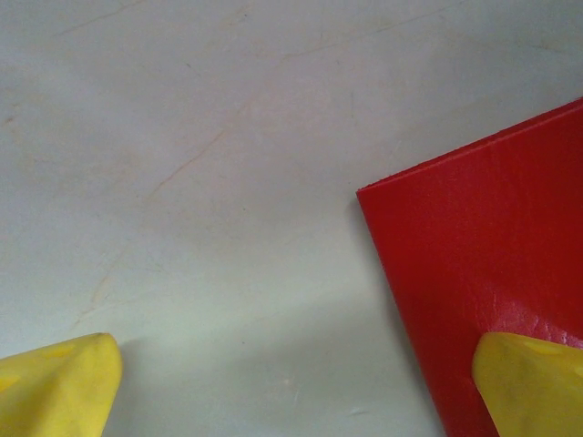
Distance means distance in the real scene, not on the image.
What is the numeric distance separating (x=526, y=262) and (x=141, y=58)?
11.8cm

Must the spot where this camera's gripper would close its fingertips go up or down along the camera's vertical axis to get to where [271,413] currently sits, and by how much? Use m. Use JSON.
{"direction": "down", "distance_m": 0.024}

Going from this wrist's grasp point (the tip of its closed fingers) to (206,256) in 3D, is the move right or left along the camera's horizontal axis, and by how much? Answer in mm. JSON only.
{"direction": "left", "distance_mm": 26}

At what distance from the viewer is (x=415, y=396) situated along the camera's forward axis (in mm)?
106

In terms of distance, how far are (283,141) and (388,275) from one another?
4.7 centimetres

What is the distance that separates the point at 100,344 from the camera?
8.6 cm

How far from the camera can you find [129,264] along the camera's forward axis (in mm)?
103

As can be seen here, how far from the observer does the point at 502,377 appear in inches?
3.28

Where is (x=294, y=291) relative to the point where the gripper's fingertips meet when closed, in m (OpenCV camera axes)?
(-0.001, -0.014, 0.010)

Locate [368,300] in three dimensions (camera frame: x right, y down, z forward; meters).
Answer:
(0.022, 0.024, 0.104)

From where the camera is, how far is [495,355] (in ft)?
0.283

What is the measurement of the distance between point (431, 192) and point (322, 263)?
36 mm

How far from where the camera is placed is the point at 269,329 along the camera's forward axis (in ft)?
0.343

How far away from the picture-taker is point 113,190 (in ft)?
0.331

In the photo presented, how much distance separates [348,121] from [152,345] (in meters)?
0.086

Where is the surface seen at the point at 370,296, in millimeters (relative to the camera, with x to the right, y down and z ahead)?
(23, 23, 104)

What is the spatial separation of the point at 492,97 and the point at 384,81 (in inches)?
1.20

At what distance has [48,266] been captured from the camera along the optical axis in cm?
10.3

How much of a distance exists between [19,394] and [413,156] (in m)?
0.103

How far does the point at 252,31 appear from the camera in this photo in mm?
97

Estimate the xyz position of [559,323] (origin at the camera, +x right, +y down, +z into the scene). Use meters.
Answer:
(0.072, 0.028, 0.095)

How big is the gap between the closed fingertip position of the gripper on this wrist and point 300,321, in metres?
0.012
